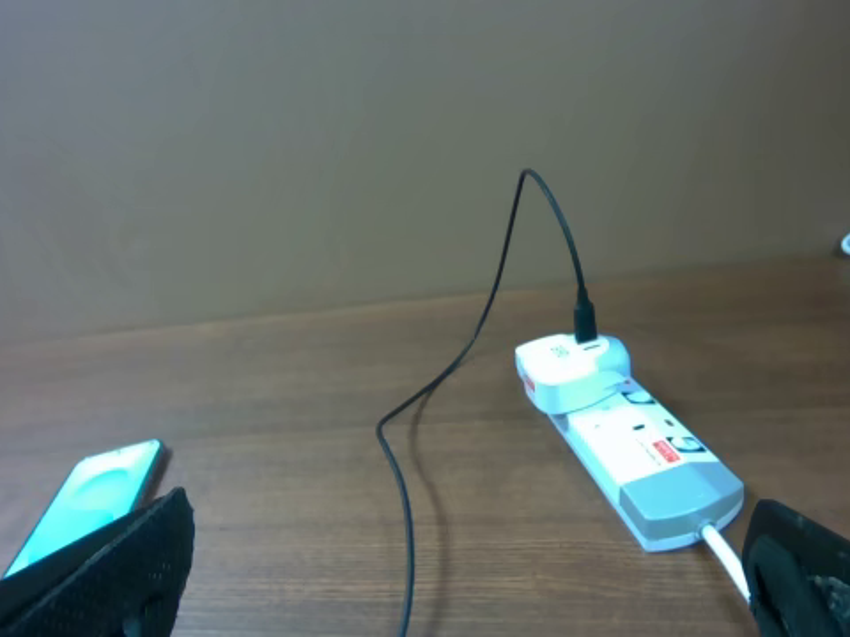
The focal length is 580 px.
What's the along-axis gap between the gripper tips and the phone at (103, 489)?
245 millimeters
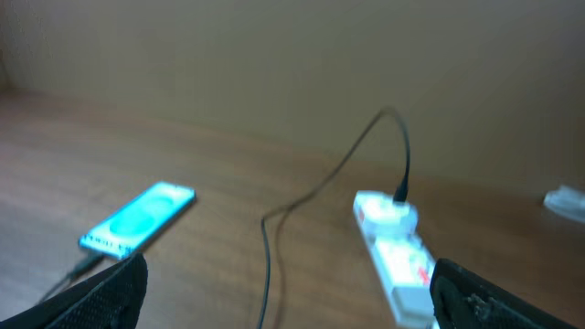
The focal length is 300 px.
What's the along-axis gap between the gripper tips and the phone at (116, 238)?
200 millimeters
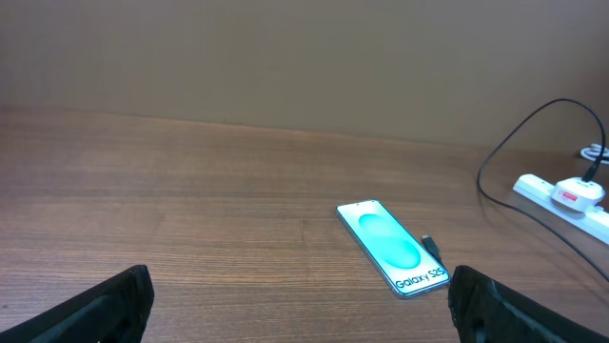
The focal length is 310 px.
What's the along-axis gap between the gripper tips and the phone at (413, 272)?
175 millimeters
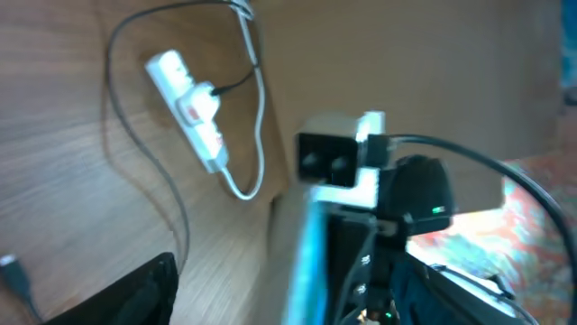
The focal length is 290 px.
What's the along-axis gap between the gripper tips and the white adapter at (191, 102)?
332 millimeters
